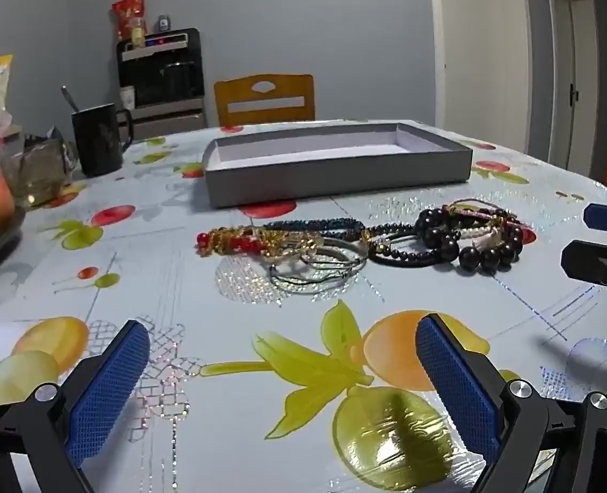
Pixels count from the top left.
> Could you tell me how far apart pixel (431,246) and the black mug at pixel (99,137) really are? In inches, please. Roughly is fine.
20 in
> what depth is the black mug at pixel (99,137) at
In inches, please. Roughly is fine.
17 in
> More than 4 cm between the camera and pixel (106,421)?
yes
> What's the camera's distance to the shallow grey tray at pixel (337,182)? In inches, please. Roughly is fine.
12 in
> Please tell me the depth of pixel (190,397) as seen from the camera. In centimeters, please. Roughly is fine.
12 cm
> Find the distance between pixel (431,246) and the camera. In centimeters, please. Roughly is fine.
20 cm
